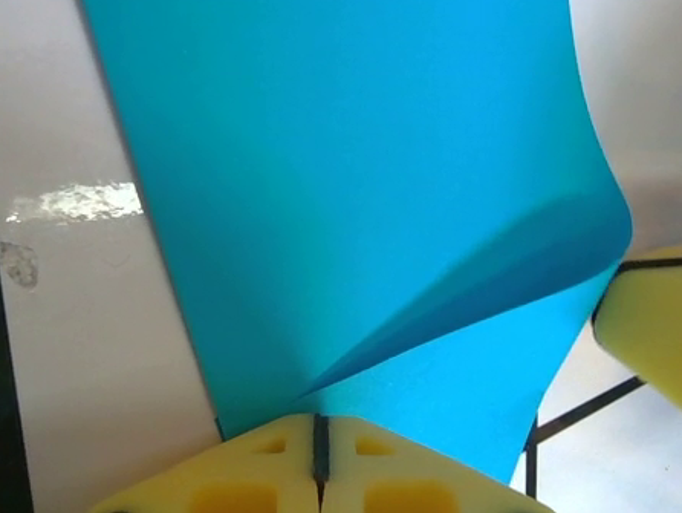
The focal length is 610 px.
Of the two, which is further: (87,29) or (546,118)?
(546,118)

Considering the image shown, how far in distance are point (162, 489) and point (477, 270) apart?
2.72 inches

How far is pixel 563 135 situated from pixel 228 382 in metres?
0.085

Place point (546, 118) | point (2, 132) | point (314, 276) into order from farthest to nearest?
1. point (546, 118)
2. point (314, 276)
3. point (2, 132)

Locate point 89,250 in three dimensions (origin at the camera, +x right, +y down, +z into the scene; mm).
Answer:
(-31, -1, 72)

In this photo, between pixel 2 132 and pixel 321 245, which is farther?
pixel 321 245

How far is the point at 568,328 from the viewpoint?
13.3cm

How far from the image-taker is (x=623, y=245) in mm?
147

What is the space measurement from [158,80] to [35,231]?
24mm

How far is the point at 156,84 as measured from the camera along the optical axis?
0.241 feet

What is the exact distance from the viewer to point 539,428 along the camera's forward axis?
0.449 ft

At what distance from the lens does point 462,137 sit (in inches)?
4.24

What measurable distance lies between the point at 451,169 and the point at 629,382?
88mm

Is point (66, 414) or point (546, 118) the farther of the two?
point (546, 118)

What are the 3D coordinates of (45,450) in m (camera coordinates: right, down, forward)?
(-0.036, 0.024, 0.072)

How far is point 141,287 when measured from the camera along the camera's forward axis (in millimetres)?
77

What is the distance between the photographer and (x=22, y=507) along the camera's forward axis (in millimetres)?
72

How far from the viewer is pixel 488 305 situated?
4.64 inches

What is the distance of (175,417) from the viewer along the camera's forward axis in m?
0.082

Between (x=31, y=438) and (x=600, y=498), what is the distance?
0.458 ft

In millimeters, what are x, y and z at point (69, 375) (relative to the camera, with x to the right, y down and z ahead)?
(-33, 15, 73)

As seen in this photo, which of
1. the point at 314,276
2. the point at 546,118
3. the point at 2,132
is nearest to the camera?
the point at 2,132

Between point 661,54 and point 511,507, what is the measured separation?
4.89 inches
